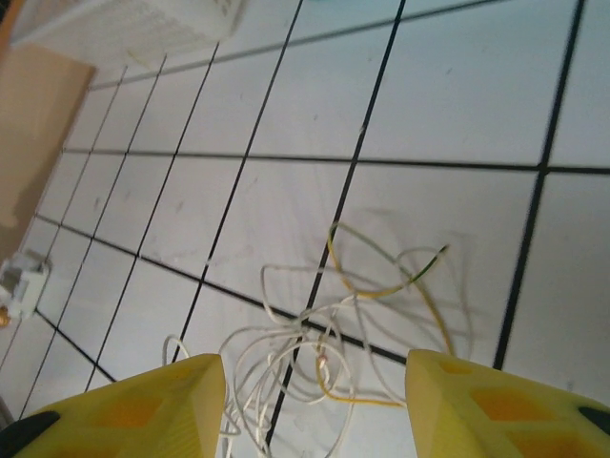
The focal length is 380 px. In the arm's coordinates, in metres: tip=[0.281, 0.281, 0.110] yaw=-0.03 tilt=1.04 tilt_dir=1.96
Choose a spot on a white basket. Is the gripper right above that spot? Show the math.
White basket: pixel (102, 33)
Spot straight below the gripper: (438, 387)
Gap right in the picture ≈ -0.254 m
Gap up in the picture ≈ 0.334 m
Picture right, in the arm's axes = (cos(yaw), sin(yaw)) = (cos(-0.03), sin(-0.03)) = (1.000, -0.030)
Picture up, in the arm's axes = (-sin(yaw), cos(yaw)) = (0.030, 1.000)
Move = gap right × picture right + gap up × picture up = -0.254 × (1.000, -0.030) + 0.334 × (0.030, 1.000) = (-0.244, 0.342) m
Target = tip + move = (0.281, 0.281) + (-0.244, 0.342) = (0.037, 0.623) m
Length of the move = √((-0.244)² + 0.342²) = 0.420 m
Lined up (within 0.02 m)? 0.420 ≥ 0.02, so no
